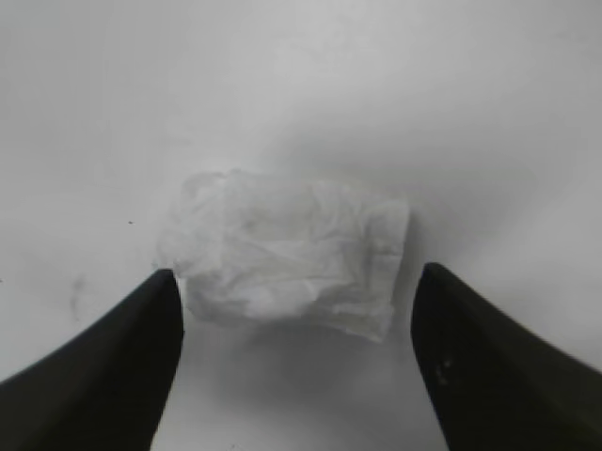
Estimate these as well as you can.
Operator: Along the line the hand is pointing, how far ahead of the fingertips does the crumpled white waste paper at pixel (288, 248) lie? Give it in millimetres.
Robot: That'd be 15 millimetres.
